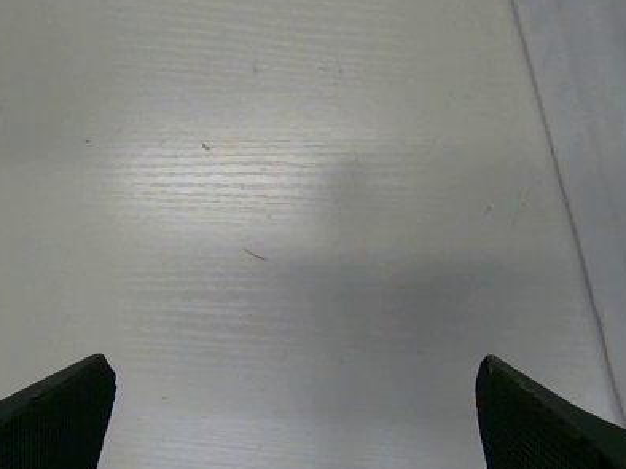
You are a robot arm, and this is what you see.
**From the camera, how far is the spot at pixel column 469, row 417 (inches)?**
Approx. 12.3 in

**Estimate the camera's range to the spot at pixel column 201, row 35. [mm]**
Approx. 308 mm

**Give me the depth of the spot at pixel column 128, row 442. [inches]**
Approx. 12.7 in

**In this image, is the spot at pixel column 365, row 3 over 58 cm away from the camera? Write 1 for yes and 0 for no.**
0

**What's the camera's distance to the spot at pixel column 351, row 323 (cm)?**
Approx. 31.3 cm

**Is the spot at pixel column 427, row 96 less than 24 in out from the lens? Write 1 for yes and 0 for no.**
1

